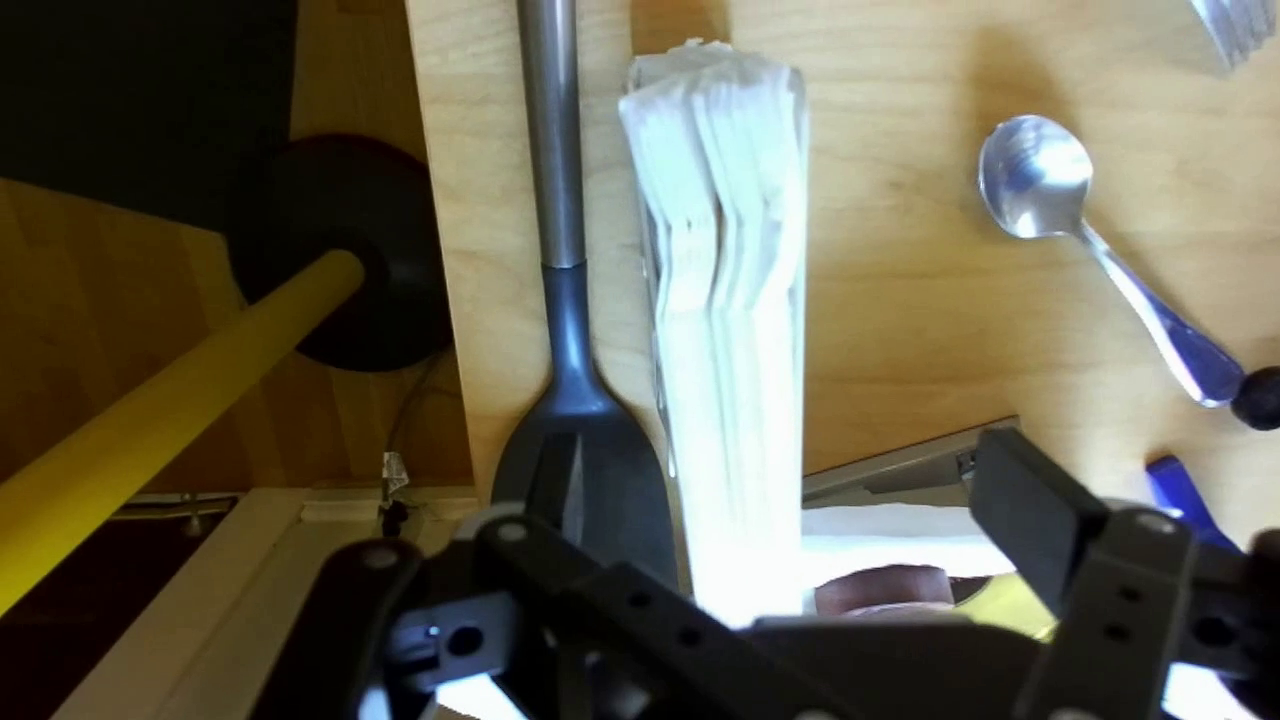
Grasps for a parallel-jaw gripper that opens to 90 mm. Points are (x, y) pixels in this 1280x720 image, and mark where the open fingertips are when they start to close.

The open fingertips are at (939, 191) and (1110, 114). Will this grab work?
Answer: Yes

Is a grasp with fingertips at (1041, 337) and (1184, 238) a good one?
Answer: No

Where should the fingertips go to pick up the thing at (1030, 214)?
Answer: [[980, 247], [1111, 156]]

